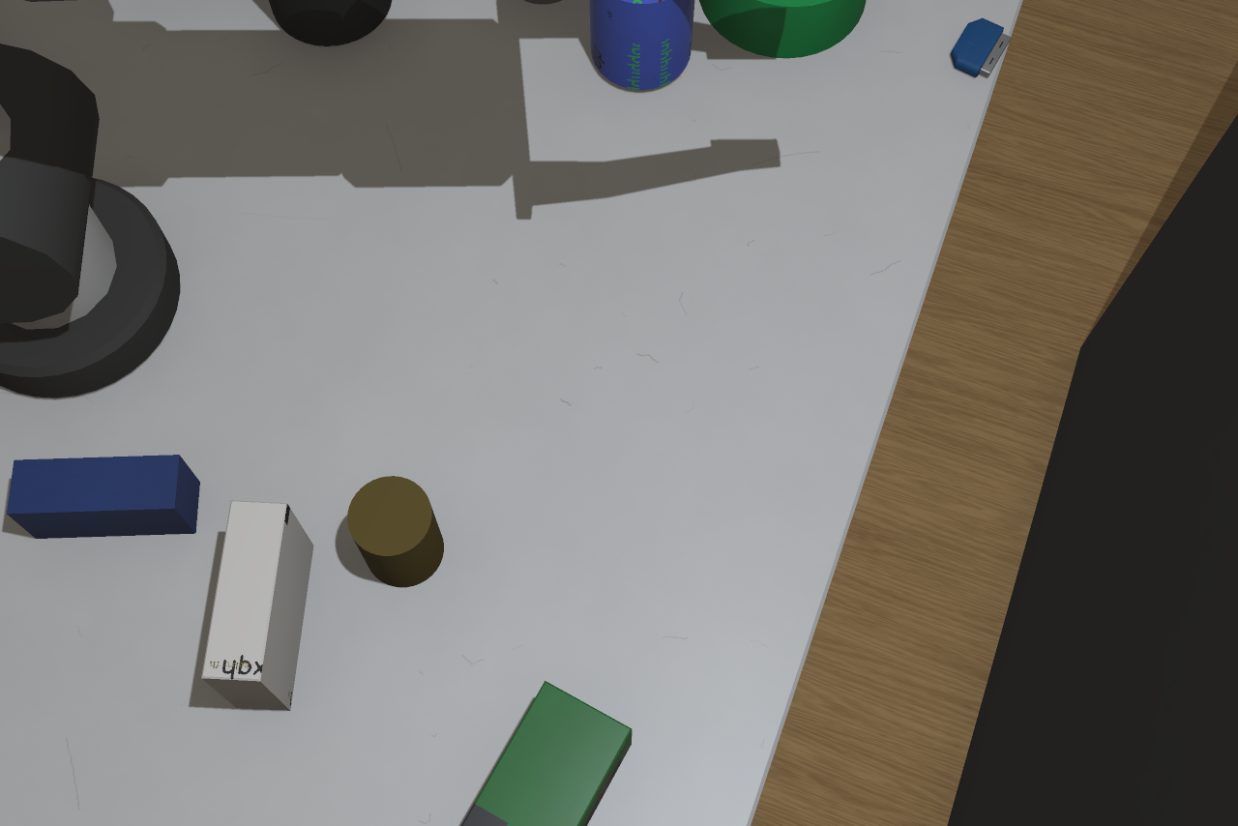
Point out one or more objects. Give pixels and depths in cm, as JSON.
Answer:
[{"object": "box", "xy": [258, 606], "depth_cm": 67.8}, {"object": "block", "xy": [103, 496], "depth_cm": 72.9}]

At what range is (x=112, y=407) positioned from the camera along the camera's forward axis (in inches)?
31.14

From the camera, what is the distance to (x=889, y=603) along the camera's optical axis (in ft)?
4.543

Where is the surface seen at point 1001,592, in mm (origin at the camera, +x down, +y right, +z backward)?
(171, 364, -1389)

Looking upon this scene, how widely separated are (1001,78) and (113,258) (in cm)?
112.5

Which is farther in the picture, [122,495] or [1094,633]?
[1094,633]

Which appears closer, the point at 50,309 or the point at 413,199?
the point at 50,309

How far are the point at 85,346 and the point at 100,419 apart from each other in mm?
44

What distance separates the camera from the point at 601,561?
757mm

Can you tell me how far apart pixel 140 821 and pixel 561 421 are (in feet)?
0.952

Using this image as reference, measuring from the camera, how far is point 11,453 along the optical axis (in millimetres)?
781

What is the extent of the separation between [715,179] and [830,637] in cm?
64.5

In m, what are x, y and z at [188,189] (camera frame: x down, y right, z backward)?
(-0.130, -0.250, -0.845)

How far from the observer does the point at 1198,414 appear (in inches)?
35.96

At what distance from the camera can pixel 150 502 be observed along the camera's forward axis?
728 millimetres

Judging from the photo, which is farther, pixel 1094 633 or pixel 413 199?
pixel 1094 633

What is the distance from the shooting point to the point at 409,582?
745 millimetres

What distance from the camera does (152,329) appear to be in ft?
2.582
